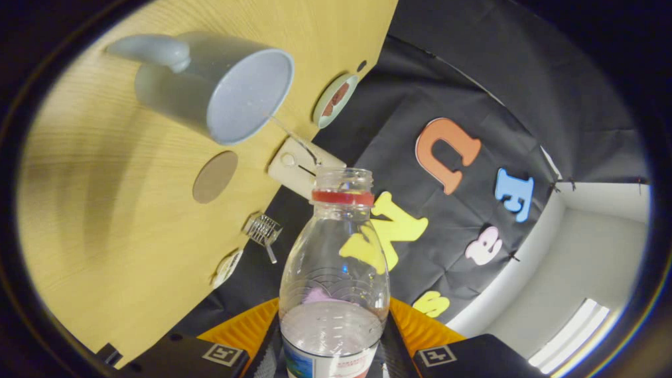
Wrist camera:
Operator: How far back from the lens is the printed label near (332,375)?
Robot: 7.8 cm
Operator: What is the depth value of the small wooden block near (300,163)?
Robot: 48.8 cm
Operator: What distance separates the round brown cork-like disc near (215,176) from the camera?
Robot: 31.9 cm
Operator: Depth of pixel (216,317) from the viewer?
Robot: 84.2 cm
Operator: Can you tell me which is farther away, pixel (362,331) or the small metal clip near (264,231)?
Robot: The small metal clip near (264,231)
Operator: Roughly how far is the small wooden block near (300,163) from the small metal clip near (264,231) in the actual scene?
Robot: 29.5 cm
